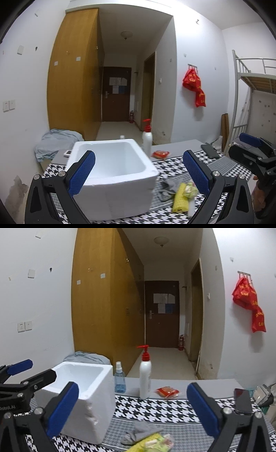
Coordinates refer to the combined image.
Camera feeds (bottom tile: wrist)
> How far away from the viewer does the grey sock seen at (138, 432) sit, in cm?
Looks like 26.3 cm.
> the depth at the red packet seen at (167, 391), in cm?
About 45.9 cm.
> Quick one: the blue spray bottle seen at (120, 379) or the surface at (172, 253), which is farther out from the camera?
The surface at (172, 253) sits farther back.
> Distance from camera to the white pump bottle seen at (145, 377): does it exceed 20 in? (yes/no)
no
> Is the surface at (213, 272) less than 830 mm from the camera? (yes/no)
no
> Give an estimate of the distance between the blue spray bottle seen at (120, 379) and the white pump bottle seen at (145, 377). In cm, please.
Around 11.6 cm, point to point.
